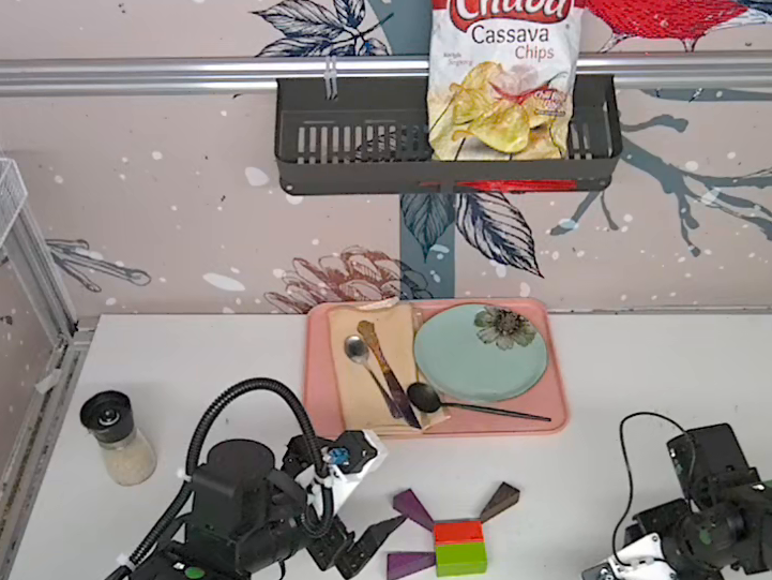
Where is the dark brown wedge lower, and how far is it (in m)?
(505, 495), 0.993 m
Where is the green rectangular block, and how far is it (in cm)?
(451, 555), 94.8 cm
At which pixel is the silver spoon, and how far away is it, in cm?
(356, 347), 116.8 cm
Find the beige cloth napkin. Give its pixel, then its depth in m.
(366, 412), 1.103 m
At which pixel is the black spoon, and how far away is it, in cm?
(423, 396), 111.4 cm
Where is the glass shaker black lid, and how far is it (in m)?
(109, 416), 0.971 m
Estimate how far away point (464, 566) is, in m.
0.953
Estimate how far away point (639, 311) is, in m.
1.278
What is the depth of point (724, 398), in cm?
113.7
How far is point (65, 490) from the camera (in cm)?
105.1
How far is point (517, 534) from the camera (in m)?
0.969
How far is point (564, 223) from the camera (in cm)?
115.8
